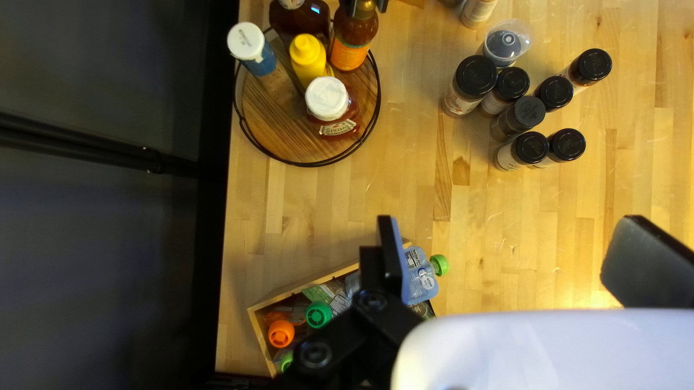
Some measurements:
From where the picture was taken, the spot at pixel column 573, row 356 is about 7.1 centimeters away.
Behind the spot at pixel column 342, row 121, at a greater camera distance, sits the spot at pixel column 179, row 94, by 27.0 centimeters.
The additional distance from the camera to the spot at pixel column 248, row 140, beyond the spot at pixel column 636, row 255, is 52.7 centimeters.
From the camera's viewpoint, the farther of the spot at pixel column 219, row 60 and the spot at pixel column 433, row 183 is the spot at pixel column 219, row 60.
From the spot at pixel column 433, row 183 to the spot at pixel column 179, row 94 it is 55.6 centimeters.
